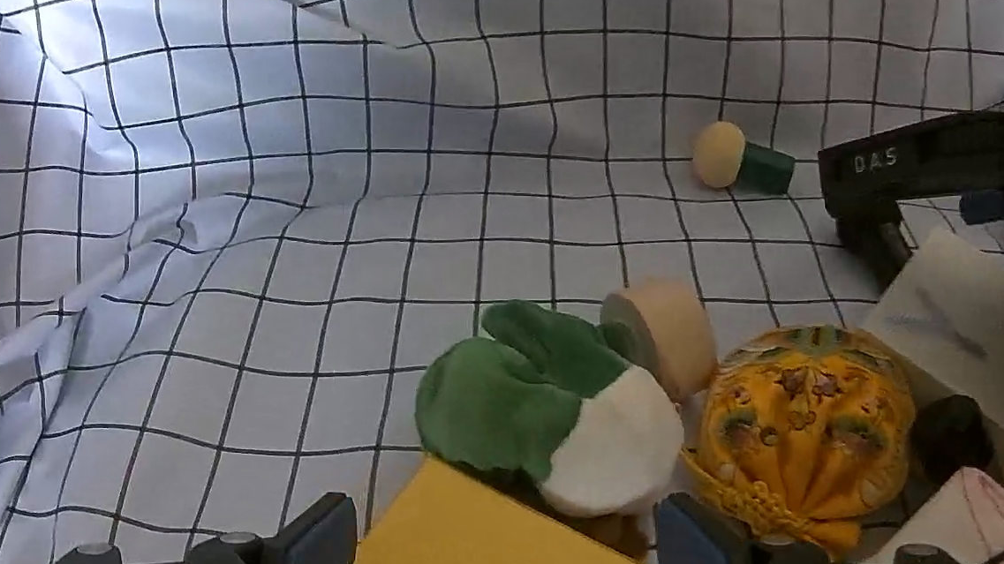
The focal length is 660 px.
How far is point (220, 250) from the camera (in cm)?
31.6
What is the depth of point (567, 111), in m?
0.351
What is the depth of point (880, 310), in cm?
21.8
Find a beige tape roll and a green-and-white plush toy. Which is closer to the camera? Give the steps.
Beige tape roll: pixel (667, 316), depth ≈ 23.1 cm
Green-and-white plush toy: pixel (548, 400), depth ≈ 19.7 cm
Comparison: 19.7 < 23.1
Closer: green-and-white plush toy
